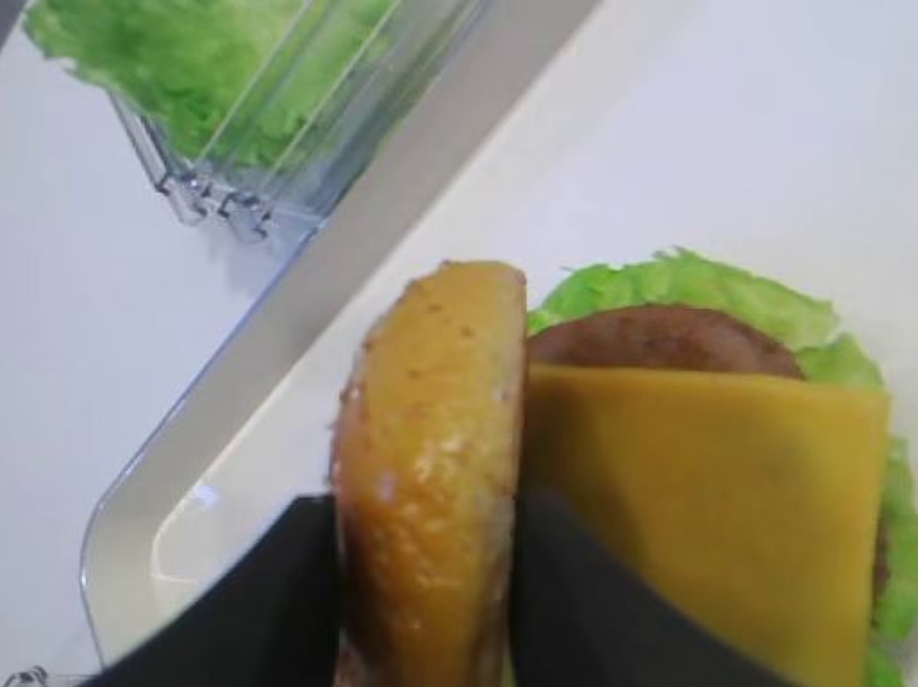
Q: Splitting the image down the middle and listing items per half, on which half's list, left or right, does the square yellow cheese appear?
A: right
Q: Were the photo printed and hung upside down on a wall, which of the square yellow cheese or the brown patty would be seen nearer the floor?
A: the brown patty
